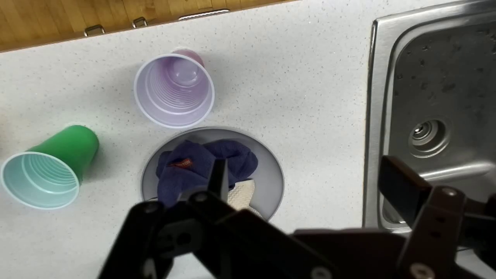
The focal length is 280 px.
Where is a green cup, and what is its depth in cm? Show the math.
Pixel: (42, 173)
Edges: (41, 144), (71, 202)
Size in the image = √((71 - 41)² + (202 - 144)²) = 65 px
True size ≈ 8.7 cm
Distance from the camera = focal length × true size / size in the image = 280 × 8.7 / 65 = 37.5 cm
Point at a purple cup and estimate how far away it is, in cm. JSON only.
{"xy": [174, 91], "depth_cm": 42.3}
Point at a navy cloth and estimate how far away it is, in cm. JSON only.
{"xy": [185, 163], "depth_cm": 44.0}
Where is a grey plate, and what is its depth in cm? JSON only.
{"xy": [267, 176], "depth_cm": 53.6}
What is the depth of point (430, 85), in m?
0.63
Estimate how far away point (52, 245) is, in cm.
57.0
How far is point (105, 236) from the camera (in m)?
0.57
